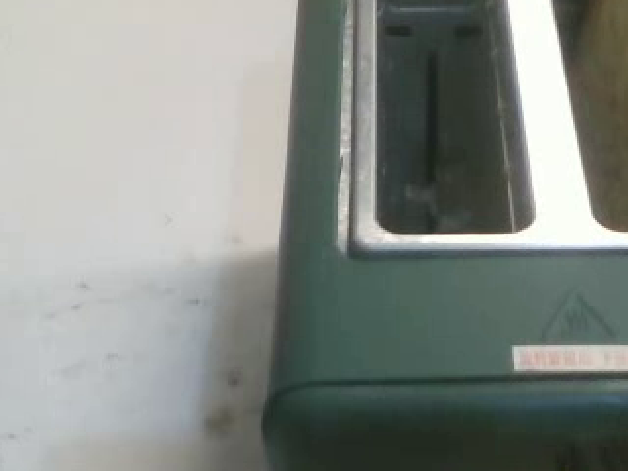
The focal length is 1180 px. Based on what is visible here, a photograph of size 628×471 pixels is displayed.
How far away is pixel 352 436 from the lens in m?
0.223

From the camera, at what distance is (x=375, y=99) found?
0.292 m

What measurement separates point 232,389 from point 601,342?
223 millimetres

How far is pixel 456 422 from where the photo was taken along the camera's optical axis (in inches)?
8.70

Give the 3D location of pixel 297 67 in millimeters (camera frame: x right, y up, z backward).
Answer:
(-4, 43, -307)

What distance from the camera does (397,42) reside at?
0.370m

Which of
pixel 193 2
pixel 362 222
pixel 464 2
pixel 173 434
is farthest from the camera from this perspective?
pixel 193 2

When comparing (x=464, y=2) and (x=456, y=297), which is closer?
(x=456, y=297)

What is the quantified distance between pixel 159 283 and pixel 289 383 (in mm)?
252

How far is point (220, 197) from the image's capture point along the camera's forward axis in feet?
1.671

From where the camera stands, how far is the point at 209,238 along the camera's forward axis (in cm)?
49.0

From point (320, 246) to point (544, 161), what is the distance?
5.6cm

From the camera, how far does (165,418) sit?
421 millimetres

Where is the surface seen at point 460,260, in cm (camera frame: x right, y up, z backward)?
(3.0, -0.5, -24.5)

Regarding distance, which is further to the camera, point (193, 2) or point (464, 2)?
point (193, 2)

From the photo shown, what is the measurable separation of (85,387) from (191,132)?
152 millimetres

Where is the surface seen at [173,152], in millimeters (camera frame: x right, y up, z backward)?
(-62, 37, -533)

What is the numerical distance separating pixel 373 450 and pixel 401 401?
0.038 feet

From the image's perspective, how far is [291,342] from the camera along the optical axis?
0.233 metres

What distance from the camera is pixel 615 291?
0.236 metres

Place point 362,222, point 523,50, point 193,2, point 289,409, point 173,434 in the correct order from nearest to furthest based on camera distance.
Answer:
point 289,409, point 362,222, point 523,50, point 173,434, point 193,2

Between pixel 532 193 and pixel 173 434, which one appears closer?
pixel 532 193

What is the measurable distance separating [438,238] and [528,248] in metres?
0.019
